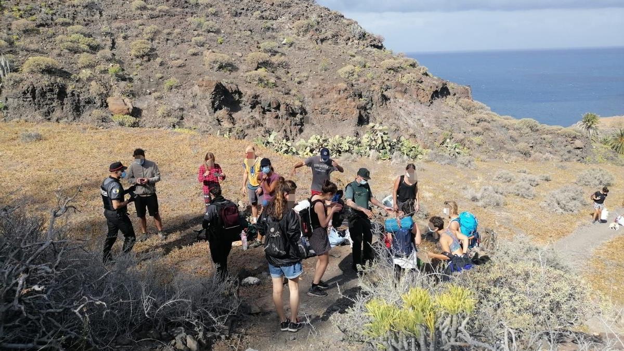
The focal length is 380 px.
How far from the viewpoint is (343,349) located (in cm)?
396

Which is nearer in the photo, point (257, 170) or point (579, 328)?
point (579, 328)

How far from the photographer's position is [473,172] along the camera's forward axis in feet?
60.9

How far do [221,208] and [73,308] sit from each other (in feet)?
6.05

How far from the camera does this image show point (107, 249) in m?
5.64

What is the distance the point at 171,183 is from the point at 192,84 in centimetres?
1245

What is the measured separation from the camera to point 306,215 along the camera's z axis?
4648 millimetres

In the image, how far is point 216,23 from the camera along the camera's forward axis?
100 feet

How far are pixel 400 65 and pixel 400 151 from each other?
13225 millimetres

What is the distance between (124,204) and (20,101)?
16422 millimetres

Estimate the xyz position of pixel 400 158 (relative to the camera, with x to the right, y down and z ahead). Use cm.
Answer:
(408, -77, 1750)

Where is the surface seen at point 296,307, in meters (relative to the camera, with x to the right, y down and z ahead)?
(-0.18, 1.46, 4.23)

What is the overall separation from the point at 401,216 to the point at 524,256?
2.79 meters

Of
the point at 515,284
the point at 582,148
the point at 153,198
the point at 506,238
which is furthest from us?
the point at 582,148

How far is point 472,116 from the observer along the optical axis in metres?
27.1

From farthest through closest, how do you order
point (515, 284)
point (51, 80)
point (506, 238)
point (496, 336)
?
1. point (51, 80)
2. point (506, 238)
3. point (515, 284)
4. point (496, 336)

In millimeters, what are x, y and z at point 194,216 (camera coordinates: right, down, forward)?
(-2682, 936, 8664)

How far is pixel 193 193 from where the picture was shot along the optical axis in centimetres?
1034

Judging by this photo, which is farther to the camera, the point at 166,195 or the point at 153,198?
the point at 166,195

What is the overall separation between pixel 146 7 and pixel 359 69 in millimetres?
18226

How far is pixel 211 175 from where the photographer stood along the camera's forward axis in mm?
6953

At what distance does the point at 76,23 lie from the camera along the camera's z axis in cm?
2653

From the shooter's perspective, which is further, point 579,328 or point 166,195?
point 166,195
